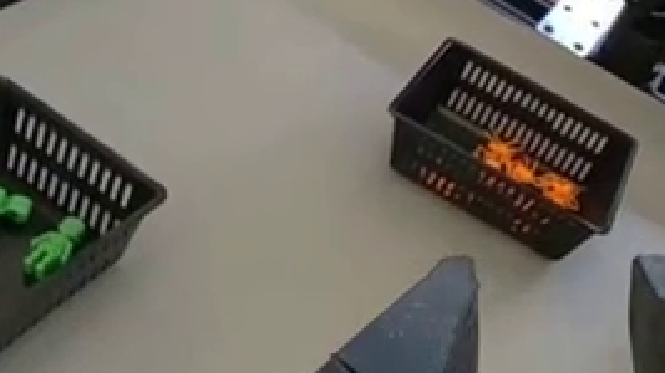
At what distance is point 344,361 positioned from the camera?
7.6cm

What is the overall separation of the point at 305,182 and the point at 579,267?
0.184 meters

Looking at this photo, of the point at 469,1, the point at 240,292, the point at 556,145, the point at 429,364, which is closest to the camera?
the point at 429,364

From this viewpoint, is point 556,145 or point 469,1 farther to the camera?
point 469,1

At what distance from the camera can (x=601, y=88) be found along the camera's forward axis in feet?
2.102

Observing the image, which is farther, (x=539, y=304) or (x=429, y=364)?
(x=539, y=304)

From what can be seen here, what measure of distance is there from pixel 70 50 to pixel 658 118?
1.467 ft

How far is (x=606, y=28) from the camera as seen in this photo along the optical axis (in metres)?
0.676

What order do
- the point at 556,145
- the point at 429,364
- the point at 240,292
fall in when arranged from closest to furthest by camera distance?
1. the point at 429,364
2. the point at 240,292
3. the point at 556,145

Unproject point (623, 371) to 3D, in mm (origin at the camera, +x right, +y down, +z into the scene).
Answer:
(172, 110, 459)

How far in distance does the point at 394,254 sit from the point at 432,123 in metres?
0.116

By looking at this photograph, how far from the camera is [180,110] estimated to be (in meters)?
0.515

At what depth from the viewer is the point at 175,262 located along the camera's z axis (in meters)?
0.442

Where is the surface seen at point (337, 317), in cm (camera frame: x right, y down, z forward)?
(0.4, 7.1, 44.4)

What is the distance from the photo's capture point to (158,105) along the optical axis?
0.513 metres

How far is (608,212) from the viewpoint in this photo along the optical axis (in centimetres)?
46.6

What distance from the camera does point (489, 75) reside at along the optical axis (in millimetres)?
549

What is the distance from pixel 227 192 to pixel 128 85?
0.100m

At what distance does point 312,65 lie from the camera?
57.6 cm

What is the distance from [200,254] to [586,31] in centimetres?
40.5

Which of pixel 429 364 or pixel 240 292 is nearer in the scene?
pixel 429 364

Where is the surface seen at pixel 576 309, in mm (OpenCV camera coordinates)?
(151, 76, 483)

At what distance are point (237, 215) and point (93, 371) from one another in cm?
12.0
